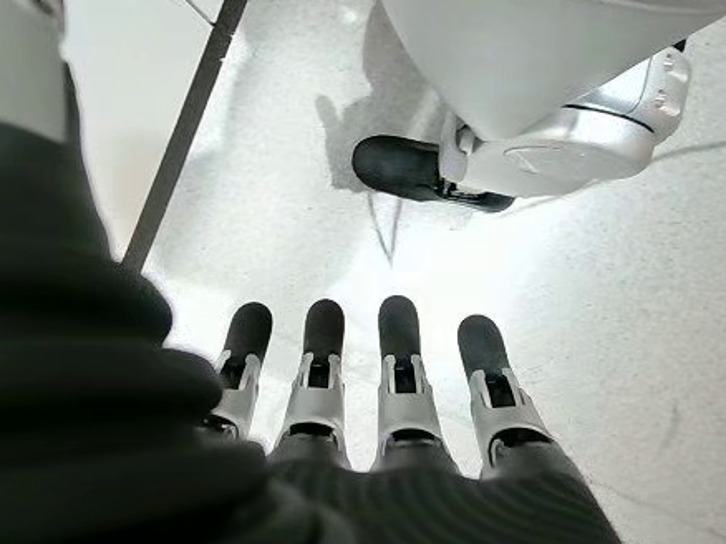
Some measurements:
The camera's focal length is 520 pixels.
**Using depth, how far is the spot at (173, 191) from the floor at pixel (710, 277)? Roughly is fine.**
27 in

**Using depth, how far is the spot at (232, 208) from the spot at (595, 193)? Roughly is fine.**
18 in

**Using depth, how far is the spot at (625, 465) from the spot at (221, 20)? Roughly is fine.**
29 in

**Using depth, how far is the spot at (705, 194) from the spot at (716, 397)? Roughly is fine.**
10 in

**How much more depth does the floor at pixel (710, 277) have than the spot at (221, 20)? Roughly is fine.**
6 in

